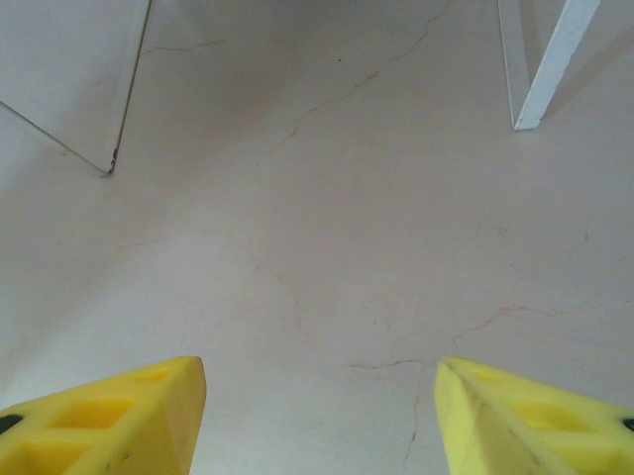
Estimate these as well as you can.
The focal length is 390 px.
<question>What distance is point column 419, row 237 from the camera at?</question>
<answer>8.5 inches</answer>
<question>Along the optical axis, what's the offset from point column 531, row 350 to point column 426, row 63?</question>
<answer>2.5 inches</answer>
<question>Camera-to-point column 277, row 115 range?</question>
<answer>10.4 inches</answer>
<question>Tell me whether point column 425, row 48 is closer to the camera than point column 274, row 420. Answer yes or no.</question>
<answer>no</answer>
